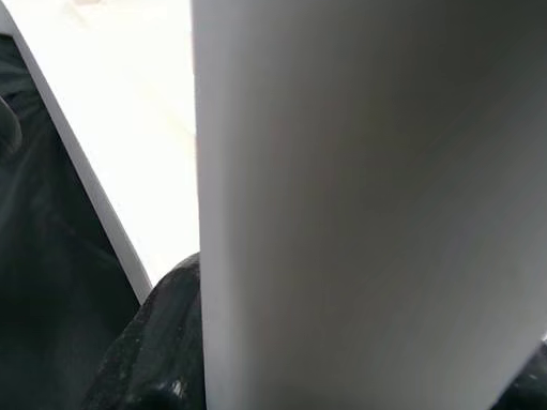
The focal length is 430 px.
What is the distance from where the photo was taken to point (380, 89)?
0.050m

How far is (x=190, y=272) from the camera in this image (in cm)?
6.8

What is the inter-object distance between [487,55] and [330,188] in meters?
0.023

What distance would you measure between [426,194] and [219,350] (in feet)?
0.117

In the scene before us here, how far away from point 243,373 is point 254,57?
0.042 m

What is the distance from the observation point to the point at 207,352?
63 millimetres

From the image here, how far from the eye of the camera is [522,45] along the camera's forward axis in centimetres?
4.6

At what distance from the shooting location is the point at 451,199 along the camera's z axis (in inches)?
2.12

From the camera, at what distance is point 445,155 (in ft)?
0.171

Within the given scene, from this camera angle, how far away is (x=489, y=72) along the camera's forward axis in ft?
0.156

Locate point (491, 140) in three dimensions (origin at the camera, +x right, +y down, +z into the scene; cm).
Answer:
(2.6, -0.8, 5.1)

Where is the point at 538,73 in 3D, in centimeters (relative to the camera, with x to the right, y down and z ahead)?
(2.9, -1.4, 4.7)

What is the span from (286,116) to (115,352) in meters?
0.040

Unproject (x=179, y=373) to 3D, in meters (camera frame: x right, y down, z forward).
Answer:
(-0.013, 0.022, 0.057)

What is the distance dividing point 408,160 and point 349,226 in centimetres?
1.1

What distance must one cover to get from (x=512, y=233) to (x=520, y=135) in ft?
0.042

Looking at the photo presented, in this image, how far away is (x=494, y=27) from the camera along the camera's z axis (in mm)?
45

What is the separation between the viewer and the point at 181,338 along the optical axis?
0.196ft
